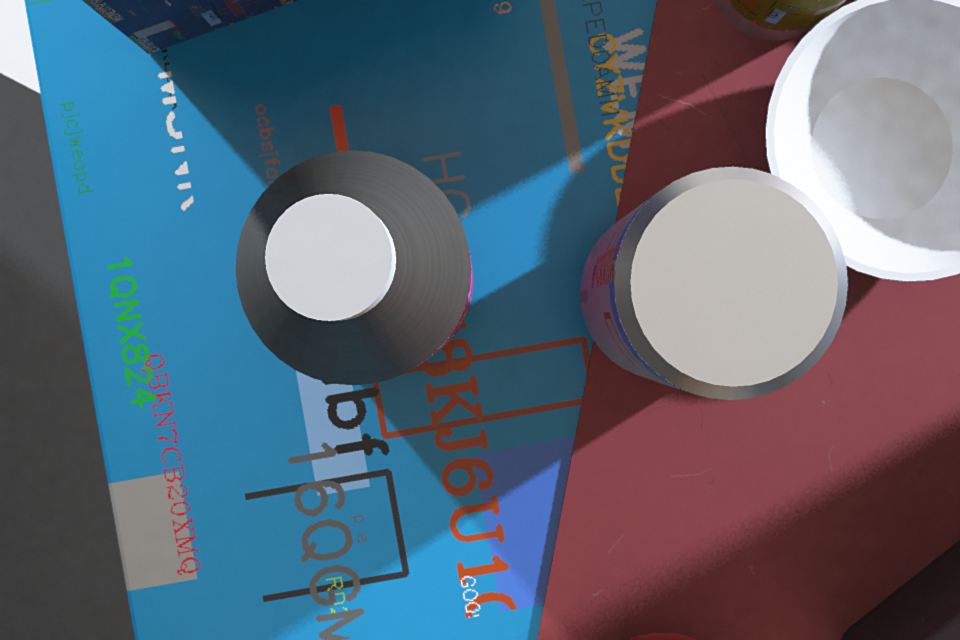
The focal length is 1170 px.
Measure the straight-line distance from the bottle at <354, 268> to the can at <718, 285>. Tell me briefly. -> Somewhere around 10.9 centimeters.
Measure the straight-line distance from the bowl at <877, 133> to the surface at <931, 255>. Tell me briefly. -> Somewhere around 5.2 centimeters.
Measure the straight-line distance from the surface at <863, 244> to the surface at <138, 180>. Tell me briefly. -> Somewhere around 27.6 centimeters.
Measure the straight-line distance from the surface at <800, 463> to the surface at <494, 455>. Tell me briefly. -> Somewhere around 11.7 centimeters.
